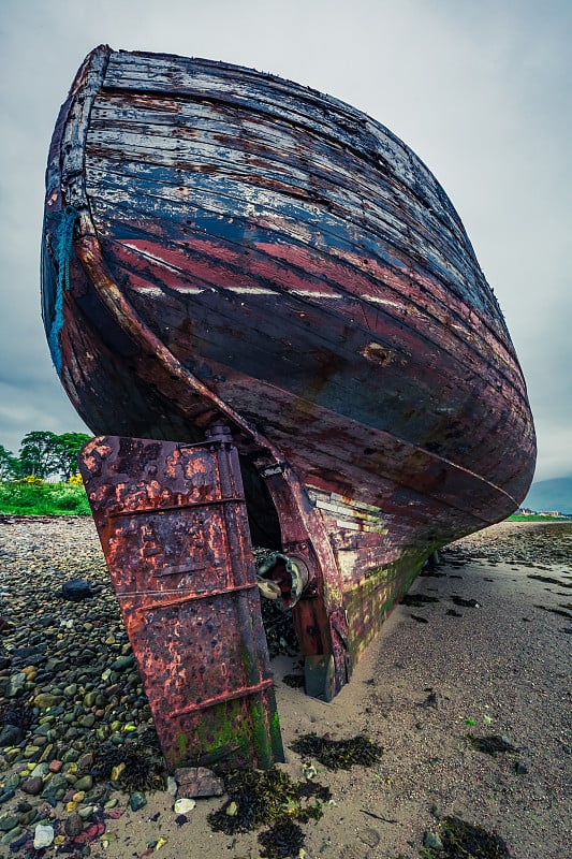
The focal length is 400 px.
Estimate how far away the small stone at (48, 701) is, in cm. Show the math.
Edge pixels: (33, 699), (62, 699)
Actual size: about 18.3 cm
Size in the image = 62 - 33 = 29 px
Distance = focal length * actual size / size in the image = 400 * 18.3 / 29 = 252.4 cm
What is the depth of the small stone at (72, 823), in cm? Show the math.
Edge pixels: (74, 812), (74, 837)
Actual size: about 10.3 cm
Size in the image = 837 - 812 = 25 px
Distance = focal length * actual size / size in the image = 400 * 10.3 / 25 = 164.8 cm
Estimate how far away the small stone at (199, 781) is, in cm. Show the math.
Edge pixels: (176, 785), (223, 781)
Actual size: about 22.0 cm
Size in the image = sqrt((223 - 176)^2 + (785 - 781)^2) = 47 px
Distance = focal length * actual size / size in the image = 400 * 22.0 / 47 = 187.2 cm
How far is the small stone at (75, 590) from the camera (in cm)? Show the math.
Edge pixels: (61, 591), (93, 591)
Actual size: about 38.4 cm
Size in the image = 93 - 61 = 32 px
Distance = focal length * actual size / size in the image = 400 * 38.4 / 32 = 480.0 cm
